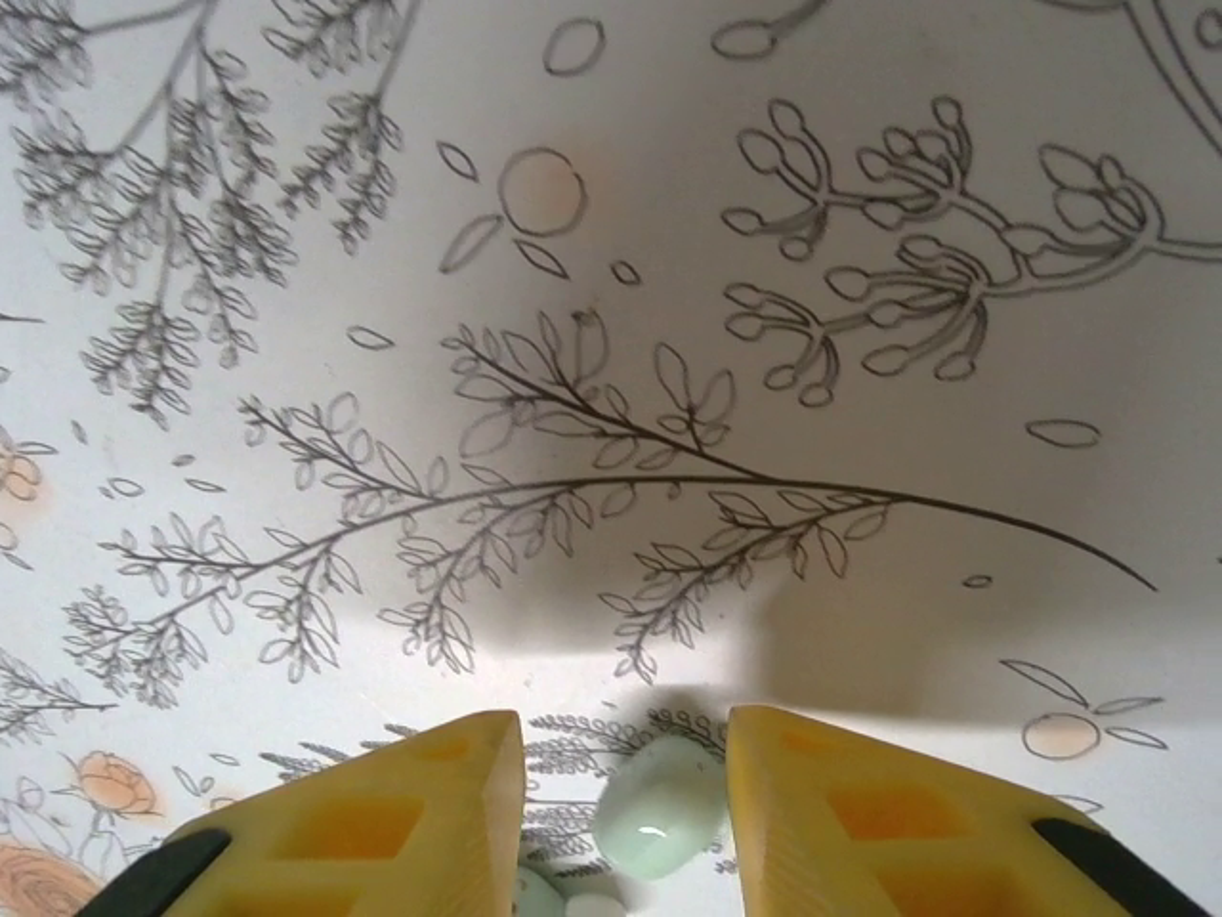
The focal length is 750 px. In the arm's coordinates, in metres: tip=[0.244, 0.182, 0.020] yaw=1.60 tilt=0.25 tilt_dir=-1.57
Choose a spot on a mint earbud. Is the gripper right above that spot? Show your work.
Mint earbud: pixel (663, 805)
Spot straight below the gripper: (644, 683)
Error right in the picture ≈ 0.004 m
Error up in the picture ≈ -0.014 m
Picture right, in the arm's axes = (cos(yaw), sin(yaw)) = (cos(1.60), sin(1.60)) = (-0.029, 1.000)
Picture up, in the arm's axes = (-sin(yaw), cos(yaw)) = (-1.000, -0.029)
Move = error right × picture right + error up × picture up = 0.004 × (-0.029, 1.000) + (-0.014) × (-1.000, -0.029) = (0.014, 0.004) m
New position = tip + move = (0.244, 0.182) + (0.014, 0.004) = (0.258, 0.186) m
Length of the move = √(0.014² + 0.004²) = 0.015 m
Lined up (within 0.02 m)? 0.015 < 0.02, so yes
